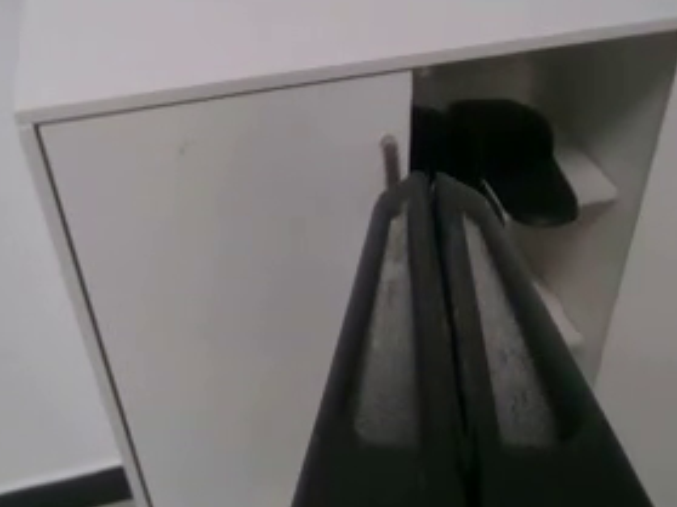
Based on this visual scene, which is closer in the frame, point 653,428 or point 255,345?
point 255,345

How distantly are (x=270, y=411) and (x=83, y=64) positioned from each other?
31.7 cm

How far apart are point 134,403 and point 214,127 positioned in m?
0.236

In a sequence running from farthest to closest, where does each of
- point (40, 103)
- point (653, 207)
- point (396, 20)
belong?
point (653, 207)
point (396, 20)
point (40, 103)

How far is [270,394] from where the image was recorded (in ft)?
2.130

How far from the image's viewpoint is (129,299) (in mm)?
541

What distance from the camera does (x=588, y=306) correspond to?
80.0 cm

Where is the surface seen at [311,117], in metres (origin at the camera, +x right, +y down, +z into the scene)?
(-0.016, -0.085, 0.498)

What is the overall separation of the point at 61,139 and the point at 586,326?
1.866 feet

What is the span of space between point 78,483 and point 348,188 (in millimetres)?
684

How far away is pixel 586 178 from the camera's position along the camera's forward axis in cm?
73.2

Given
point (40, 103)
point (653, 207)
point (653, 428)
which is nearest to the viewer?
point (40, 103)

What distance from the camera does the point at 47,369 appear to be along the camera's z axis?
0.916m

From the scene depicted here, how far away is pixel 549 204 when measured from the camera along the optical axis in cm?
68.8

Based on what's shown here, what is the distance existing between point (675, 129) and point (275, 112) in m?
0.313

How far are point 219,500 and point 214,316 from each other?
22.6 centimetres

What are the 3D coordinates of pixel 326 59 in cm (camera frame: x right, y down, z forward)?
(-0.7, -11.8, 48.3)

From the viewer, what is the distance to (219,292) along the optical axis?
0.564 meters

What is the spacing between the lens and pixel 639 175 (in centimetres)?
66.6

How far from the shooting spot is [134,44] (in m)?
0.502

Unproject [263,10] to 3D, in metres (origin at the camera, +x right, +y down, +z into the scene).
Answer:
(-0.051, -0.165, 0.542)
